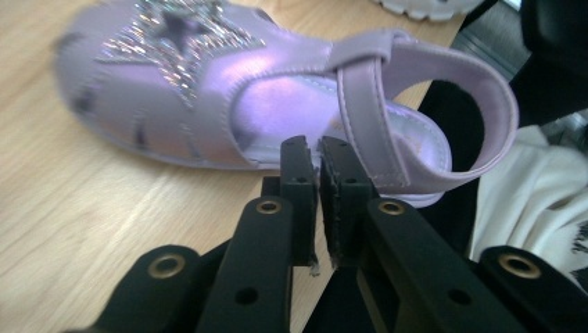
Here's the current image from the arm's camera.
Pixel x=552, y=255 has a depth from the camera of 0.19 metres.
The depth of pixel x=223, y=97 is 0.10 metres.
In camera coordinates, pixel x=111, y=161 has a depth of 0.13 metres.
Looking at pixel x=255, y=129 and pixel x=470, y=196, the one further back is pixel x=470, y=196.
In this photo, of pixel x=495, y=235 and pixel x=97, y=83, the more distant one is pixel x=495, y=235.
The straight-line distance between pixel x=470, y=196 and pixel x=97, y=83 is 0.25 metres.
